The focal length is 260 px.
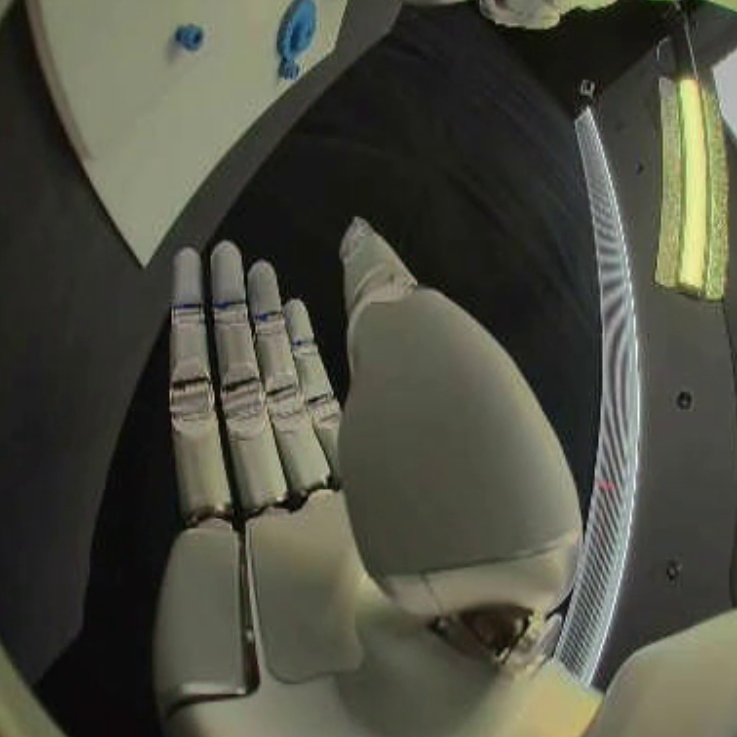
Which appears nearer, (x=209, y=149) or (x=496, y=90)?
(x=209, y=149)

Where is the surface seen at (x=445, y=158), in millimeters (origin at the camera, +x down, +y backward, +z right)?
(-718, -953, 330)

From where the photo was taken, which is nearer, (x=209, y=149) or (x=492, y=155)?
(x=209, y=149)

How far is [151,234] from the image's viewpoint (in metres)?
0.171

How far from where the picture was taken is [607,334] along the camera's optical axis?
1.167 metres

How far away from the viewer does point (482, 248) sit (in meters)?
0.950

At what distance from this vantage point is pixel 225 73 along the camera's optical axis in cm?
14.5

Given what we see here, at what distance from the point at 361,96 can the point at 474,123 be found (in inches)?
25.80

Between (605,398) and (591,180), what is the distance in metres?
1.536

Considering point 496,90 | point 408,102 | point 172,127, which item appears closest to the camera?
point 172,127

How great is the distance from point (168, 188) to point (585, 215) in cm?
227.2

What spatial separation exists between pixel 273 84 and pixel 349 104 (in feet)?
2.698

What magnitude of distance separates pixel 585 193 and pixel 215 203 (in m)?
2.448

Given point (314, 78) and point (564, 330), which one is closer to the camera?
point (314, 78)

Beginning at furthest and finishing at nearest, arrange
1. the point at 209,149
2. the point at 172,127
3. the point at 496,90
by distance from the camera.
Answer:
the point at 496,90
the point at 209,149
the point at 172,127

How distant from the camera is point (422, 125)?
0.939 m

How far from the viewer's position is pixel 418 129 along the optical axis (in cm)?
92.8

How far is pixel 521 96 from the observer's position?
136.2 centimetres

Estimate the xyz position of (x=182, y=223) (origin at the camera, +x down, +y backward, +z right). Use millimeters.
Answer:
(-116, -219, -198)

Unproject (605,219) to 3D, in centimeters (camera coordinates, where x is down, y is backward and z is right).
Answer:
(-82.7, -130.5, 173.3)

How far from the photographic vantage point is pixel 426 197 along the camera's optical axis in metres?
0.887

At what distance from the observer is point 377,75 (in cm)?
90.0

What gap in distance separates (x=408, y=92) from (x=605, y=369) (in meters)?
1.596
